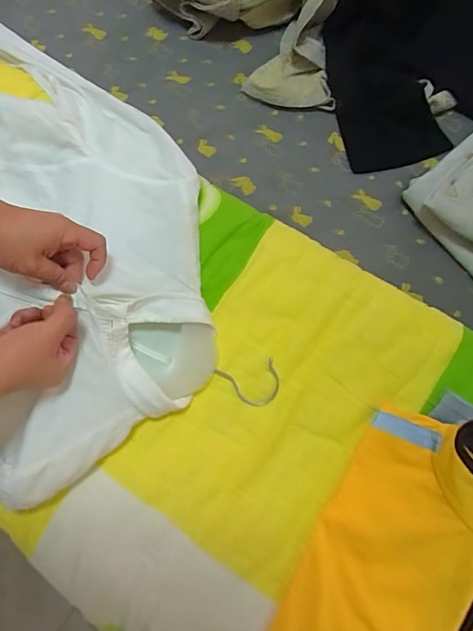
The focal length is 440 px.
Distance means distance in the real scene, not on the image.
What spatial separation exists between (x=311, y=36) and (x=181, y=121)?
260 mm

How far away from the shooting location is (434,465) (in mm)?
530

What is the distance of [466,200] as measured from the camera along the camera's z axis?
617 millimetres

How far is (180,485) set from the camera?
0.524 metres

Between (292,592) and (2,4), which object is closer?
(292,592)

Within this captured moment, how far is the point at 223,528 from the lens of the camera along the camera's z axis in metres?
0.519

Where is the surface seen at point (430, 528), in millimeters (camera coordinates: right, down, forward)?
(188, 202, 532)

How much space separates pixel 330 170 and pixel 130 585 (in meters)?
0.588

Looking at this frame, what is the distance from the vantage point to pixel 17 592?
1248 mm

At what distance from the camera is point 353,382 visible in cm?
56.8

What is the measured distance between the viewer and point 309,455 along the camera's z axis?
555 mm

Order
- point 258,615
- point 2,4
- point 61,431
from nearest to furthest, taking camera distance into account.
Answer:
1. point 61,431
2. point 258,615
3. point 2,4

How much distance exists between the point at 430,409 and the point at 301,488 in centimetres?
17.1

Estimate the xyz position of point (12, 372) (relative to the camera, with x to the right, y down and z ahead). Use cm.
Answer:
(-20.1, 4.8, 39.0)

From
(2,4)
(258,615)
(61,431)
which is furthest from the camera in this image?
(2,4)

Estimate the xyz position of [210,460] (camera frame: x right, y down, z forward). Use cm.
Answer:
(-3.4, 15.2, 53.5)

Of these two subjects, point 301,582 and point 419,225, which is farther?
point 419,225

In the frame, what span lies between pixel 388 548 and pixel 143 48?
0.782m

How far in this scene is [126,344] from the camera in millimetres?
500

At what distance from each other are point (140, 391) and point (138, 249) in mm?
161

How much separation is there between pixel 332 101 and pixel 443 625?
2.146 ft

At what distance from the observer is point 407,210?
0.689m
